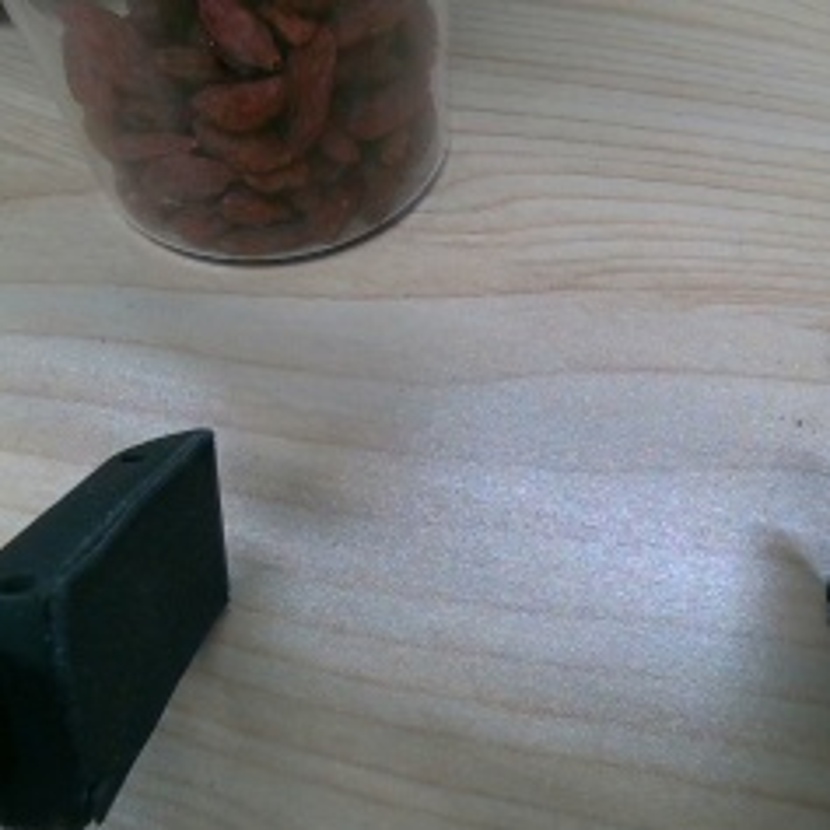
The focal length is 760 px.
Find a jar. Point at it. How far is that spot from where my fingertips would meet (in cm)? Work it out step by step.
Where the fingertips would meet: pixel (520, 478), depth ~ 11.2 cm
Jar: pixel (253, 110), depth ~ 10.3 cm
Ahead = object depth - fingertip depth = 10.3 - 11.2 = -0.9 cm
Right of the fingertips ~ -3.7 cm
Down from the fingertips ~ -5.1 cm
Total distance = sqrt(ahead**2 + right**2 + down**2) = sqrt((-0.9)**2 + (-3.7)**2 + (-5.1)**2) = 6.4 cm
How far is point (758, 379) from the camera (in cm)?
11.7
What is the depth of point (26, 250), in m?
0.129
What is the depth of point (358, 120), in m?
0.111
